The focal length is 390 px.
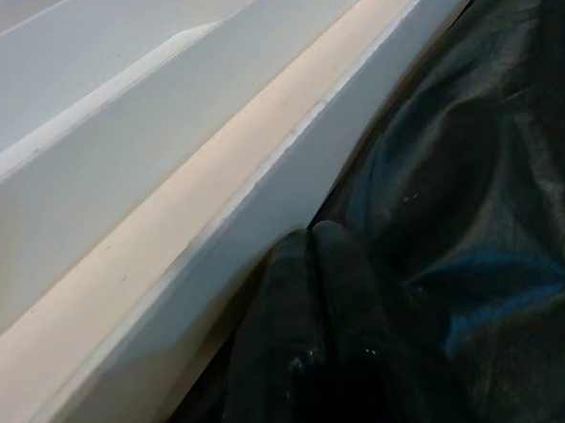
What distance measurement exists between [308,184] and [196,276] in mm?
38

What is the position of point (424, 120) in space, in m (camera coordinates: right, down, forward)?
(0.042, -0.027, 0.113)

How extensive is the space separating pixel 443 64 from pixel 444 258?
2.75 inches

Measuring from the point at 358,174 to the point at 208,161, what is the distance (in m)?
0.04

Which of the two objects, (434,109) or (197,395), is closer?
(197,395)

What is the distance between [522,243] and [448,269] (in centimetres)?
1.8

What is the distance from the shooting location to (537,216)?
0.09 metres

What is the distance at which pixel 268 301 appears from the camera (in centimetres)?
6.5

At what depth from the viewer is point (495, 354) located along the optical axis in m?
0.08

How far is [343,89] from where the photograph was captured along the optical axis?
9.2cm

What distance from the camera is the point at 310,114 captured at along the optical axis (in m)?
0.09

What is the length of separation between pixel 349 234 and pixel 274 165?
21 millimetres

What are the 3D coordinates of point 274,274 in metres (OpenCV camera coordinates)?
(-0.001, 0.011, 0.070)

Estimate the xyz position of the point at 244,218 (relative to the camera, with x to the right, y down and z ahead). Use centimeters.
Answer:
(-0.7, 0.1, 7.4)

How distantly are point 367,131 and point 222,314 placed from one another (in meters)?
0.07

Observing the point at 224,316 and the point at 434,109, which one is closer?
the point at 224,316

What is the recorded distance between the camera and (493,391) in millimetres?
73

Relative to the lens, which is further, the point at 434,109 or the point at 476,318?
the point at 434,109

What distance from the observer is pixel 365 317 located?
0.200ft

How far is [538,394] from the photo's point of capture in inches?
2.86

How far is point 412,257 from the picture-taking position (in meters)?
0.09
